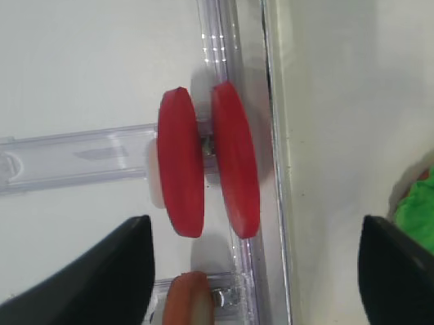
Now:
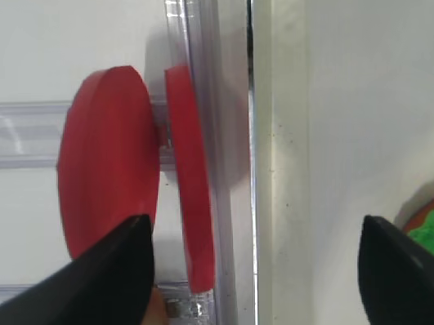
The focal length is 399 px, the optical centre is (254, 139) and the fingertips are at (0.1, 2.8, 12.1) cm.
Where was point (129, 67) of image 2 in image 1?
[186, 90]
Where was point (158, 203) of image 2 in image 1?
[205, 202]
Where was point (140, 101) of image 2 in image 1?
[191, 118]
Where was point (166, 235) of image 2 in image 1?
[209, 231]
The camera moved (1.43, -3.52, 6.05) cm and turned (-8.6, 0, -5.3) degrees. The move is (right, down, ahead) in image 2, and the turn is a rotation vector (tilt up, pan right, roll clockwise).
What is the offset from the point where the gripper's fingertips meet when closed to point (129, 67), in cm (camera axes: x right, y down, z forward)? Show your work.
Match in image 1: (186, 90)
Lens distortion: small
Corrected for the turn = (186, 90) rotated by (8.6, 0, 5.3) degrees = (192, 21)
Disparity in x = 192 − 129 = 63 px
Pixels from centre = 192 − 254 = -62 px
Depth = (focal length × move right − pixels from centre × move ahead) / disparity = (399 × 1.43 − (-62) × 6.05) / 63 = (570.57 − (-375.1)) / 63 = 945.67 / 63 = 15.0 cm
Right of the camera = (x − centre x) × depth / focal length = (129 − 254) × 15.0 / 399 = -4.7 cm
Down from the camera = (y − centre y) × depth / focal length = (67 − 139) × 15.0 / 399 = -2.7 cm
From the fingertips = (right, down, depth) − fingertips = (-4.7, -2.7, 15.0) − (0.1, 2.8, 12.1) = (-4.8, -5.5, 2.9) cm
Is that point where the fingertips would close? no
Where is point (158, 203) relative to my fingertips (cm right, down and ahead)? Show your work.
Match in image 1: (205, 202)
Lens distortion: small
Corrected for the turn = (205, 202) rotated by (8.6, 0, 5.3) degrees = (203, 137)
Disparity in y = 137 − 203 = -66 px
Pixels from centre = 137 − 139 = -2 px
Depth = (focal length × move down − pixels from centre × move ahead) / disparity = (399 × (-3.52) − (-2) × 6.05) / (-66) = (-1404.48 − (-12.1)) / (-66) = -1392.38 / (-66) = 21.1 cm
Right of the camera = (x − centre x) × depth / focal length = (158 − 254) × 21.1 / 399 = -5.1 cm
Down from the camera = (y − centre y) × depth / focal length = (203 − 139) × 21.1 / 399 = 3.4 cm
From the fingertips = (right, down, depth) − fingertips = (-5.1, 3.4, 21.1) − (0.1, 2.8, 12.1) = (-5.2, 0.6, 9.0) cm
Is that point where the fingertips would close? no
